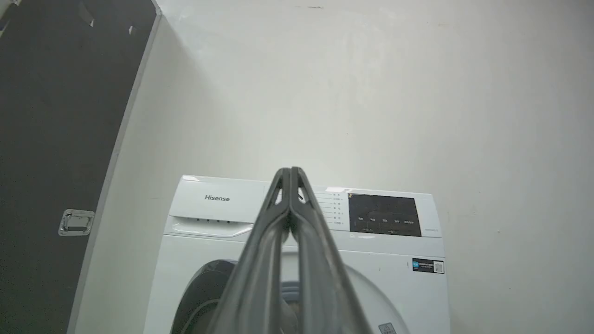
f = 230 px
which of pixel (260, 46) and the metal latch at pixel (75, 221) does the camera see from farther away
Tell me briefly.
That's pixel (260, 46).
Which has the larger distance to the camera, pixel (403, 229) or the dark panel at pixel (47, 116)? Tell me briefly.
Looks like the dark panel at pixel (47, 116).
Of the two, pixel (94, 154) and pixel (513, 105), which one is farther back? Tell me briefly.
Pixel (513, 105) is further away.
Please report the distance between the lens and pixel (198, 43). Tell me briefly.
I'd estimate 1.269 m.
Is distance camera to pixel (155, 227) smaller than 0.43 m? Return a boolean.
false
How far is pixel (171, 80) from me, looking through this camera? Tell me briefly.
Close to 1.202 m.
